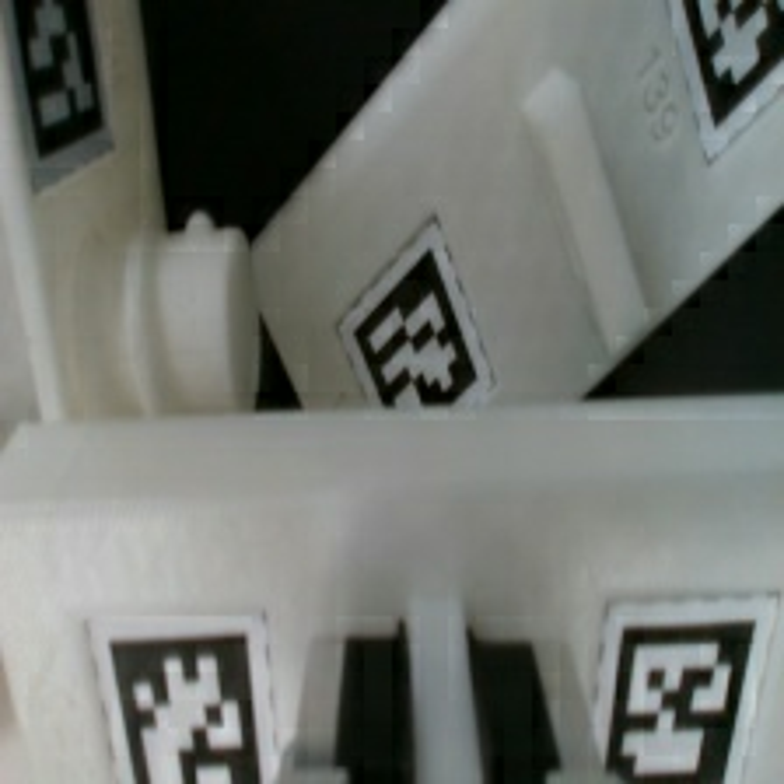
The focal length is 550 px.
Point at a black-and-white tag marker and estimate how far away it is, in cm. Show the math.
Position in the image: (411, 341)
Endpoints: (346, 350), (466, 310)
Apparent span = sqrt((466 - 346)**2 + (350 - 310)**2) = 126 px
Real span ~ 2.7 cm
Distance from the camera = focal length * real span / apparent span = 550 * 2.7 / 126 = 11.8 cm
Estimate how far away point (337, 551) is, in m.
0.070
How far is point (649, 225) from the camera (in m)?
0.114
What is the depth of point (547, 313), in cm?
11.9
